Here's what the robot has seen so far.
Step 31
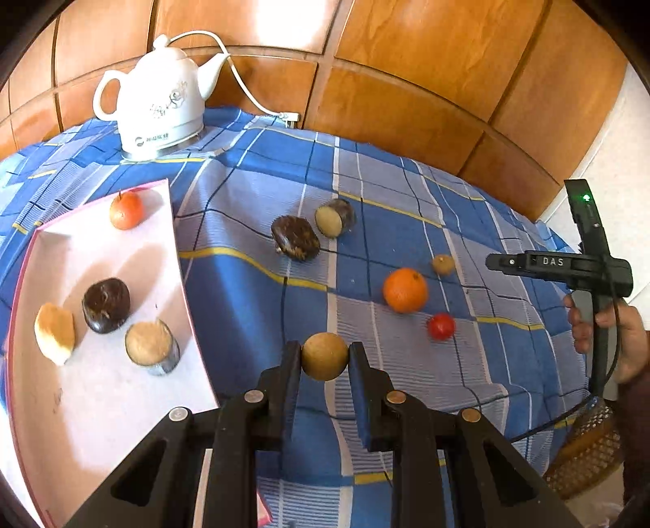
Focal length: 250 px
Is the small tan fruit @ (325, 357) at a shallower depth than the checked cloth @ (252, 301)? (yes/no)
Yes
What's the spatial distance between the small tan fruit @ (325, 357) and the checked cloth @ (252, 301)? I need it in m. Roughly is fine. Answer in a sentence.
Measured point to point, the small tan fruit @ (325, 357) and the checked cloth @ (252, 301) are 0.08 metres apart.
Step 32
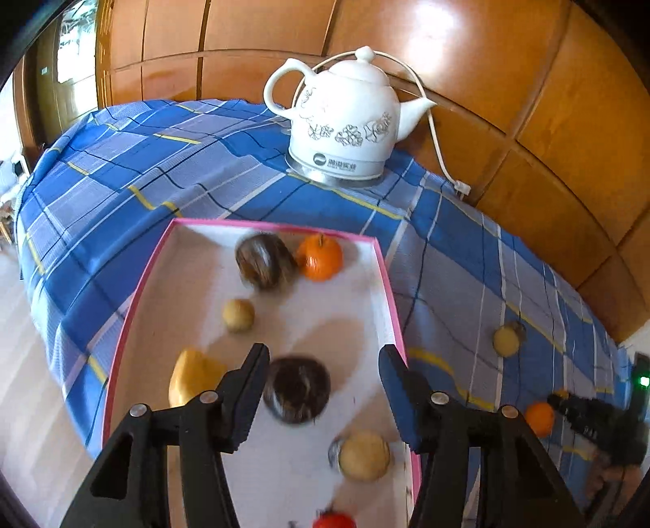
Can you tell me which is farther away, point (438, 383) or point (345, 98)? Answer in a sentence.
Given point (438, 383) and point (345, 98), the farther one from the lens is point (345, 98).
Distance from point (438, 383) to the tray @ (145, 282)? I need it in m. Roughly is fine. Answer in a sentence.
Point (438, 383) lies at a distance from the tray @ (145, 282) of about 0.23 metres.
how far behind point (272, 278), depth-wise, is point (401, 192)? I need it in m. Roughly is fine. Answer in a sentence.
The difference in camera distance, point (401, 192) minus point (272, 278), is 0.17 metres.
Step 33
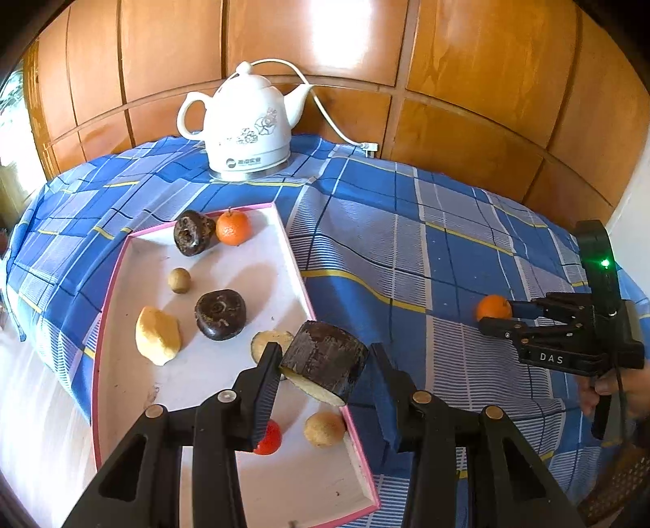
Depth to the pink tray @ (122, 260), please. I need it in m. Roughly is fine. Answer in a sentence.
The depth at the pink tray @ (122, 260) is 0.21 metres.
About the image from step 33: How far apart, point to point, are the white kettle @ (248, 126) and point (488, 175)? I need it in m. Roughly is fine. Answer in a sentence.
The real-world distance between the white kettle @ (248, 126) and point (488, 175) is approximately 0.52 metres.
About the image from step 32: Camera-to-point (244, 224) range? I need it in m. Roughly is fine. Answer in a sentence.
The depth of point (244, 224) is 0.20 metres.
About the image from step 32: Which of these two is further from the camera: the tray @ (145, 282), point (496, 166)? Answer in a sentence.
Measured from the camera, the farther of the tray @ (145, 282) and point (496, 166) is point (496, 166).
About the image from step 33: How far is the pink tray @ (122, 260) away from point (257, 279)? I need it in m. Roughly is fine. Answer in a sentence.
The segment joining the pink tray @ (122, 260) and point (257, 279) has a length of 0.16 metres.
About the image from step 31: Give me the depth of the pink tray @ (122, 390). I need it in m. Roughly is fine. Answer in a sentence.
The distance between the lens and the pink tray @ (122, 390) is 0.12 metres.
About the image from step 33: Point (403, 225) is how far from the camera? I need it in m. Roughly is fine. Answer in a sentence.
The camera sees point (403, 225) at a depth of 0.32 metres.
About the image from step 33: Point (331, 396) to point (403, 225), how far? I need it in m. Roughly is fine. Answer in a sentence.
The distance from point (331, 396) to point (403, 225) is 0.28 metres.
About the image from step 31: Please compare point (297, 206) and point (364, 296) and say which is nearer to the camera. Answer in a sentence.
Of point (297, 206) and point (364, 296), the one in front from the camera's view is point (364, 296).
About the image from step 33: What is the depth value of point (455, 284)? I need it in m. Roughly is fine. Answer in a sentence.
The range from the camera to point (455, 284) is 0.26 metres.
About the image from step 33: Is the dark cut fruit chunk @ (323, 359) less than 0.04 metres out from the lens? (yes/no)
No
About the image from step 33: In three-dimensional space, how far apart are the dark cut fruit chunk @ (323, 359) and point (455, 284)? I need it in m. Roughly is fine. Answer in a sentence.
The Euclidean distance from the dark cut fruit chunk @ (323, 359) to point (455, 284) measures 0.23 metres.
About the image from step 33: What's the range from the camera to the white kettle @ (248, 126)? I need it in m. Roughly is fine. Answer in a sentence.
Looking through the camera, the white kettle @ (248, 126) is about 0.30 metres away.
